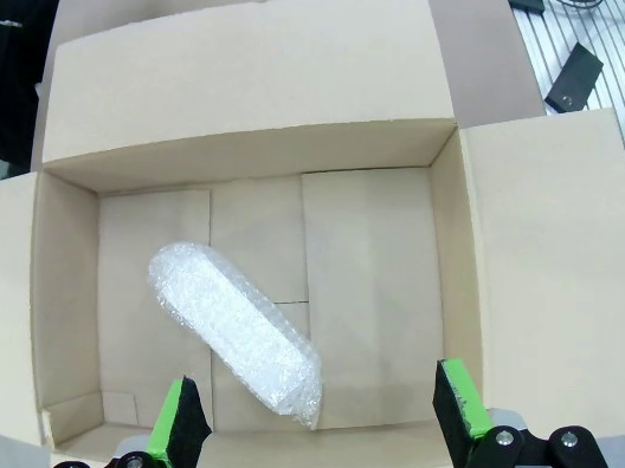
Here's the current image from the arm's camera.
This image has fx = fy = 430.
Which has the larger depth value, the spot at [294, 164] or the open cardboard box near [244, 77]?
The spot at [294, 164]

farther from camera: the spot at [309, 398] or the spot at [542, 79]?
The spot at [542, 79]

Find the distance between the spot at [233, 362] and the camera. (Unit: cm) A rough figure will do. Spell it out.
Thirty-one centimetres

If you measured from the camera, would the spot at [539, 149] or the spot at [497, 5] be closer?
The spot at [539, 149]

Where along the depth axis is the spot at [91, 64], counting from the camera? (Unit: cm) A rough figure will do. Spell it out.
Thirty-two centimetres

